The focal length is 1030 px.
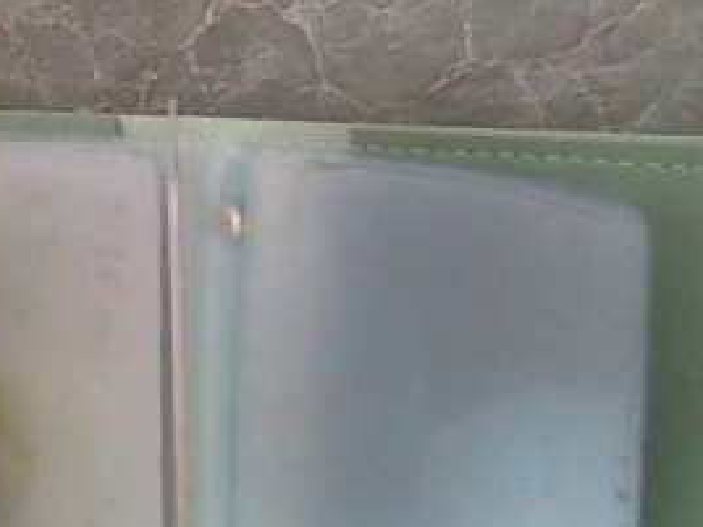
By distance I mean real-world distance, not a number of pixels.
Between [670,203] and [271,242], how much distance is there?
2.21 inches

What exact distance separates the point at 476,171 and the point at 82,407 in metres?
0.081

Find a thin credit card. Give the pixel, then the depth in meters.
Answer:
(177,326), 0.166 meters

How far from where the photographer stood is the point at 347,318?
0.499 ft

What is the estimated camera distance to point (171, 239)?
165 mm

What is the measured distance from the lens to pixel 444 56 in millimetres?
148

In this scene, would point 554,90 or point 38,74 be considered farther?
point 38,74

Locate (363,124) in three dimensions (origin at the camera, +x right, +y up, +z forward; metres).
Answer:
(0.001, 0.021, 0.155)

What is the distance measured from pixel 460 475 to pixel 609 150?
0.048 meters

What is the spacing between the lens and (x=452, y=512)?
0.147 metres

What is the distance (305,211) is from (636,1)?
2.09 inches

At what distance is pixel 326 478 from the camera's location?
15.6cm

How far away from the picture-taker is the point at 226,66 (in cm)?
16.5

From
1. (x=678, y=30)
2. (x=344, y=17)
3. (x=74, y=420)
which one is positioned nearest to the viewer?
(x=678, y=30)

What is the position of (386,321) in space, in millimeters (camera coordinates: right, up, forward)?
(5, -8, 149)

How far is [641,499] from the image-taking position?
0.456ft

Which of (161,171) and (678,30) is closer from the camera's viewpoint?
(678,30)

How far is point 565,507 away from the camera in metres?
0.141
